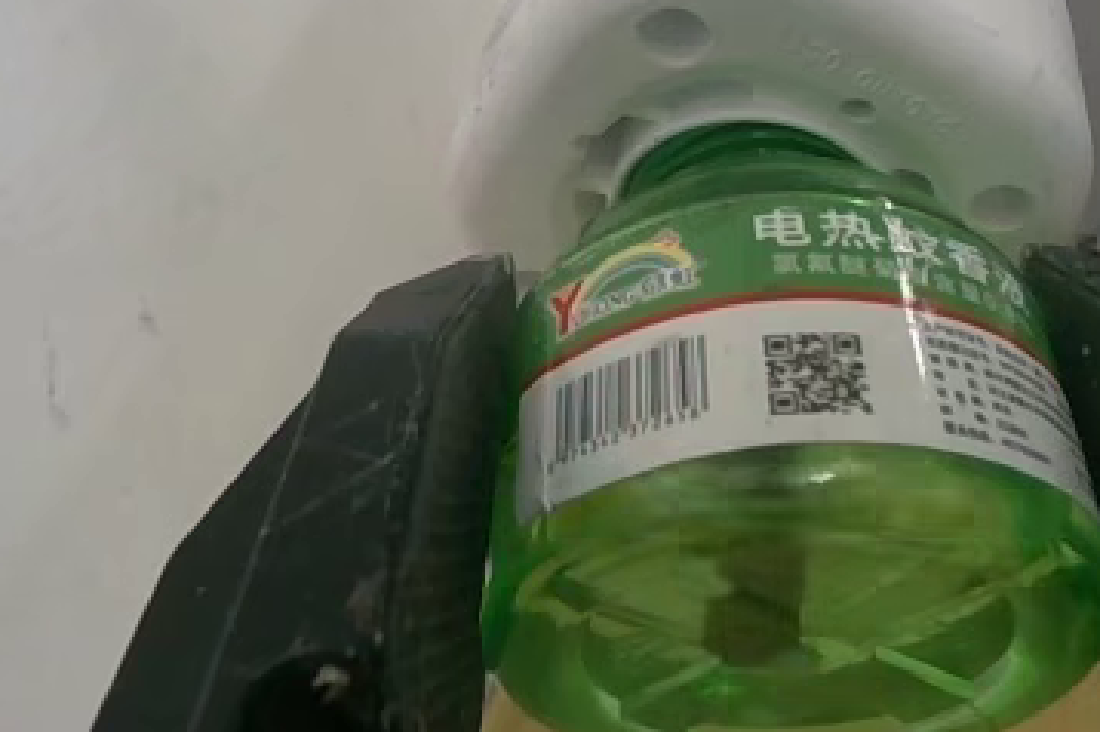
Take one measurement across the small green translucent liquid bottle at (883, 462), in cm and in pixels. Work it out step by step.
Actual size ≈ 3.6 cm
Edge pixels: (522, 422), (1087, 485)
Size in the image = √((1087 − 522)² + (485 − 422)²) = 569 px
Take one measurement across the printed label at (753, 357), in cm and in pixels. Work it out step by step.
Actual size ≈ 3.5 cm
Edge pixels: (523, 362), (1045, 351)
Size in the image = √((1045 − 523)² + (362 − 351)²) = 522 px
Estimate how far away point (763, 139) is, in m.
0.09
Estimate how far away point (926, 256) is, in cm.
7.8
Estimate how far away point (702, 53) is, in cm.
9.1
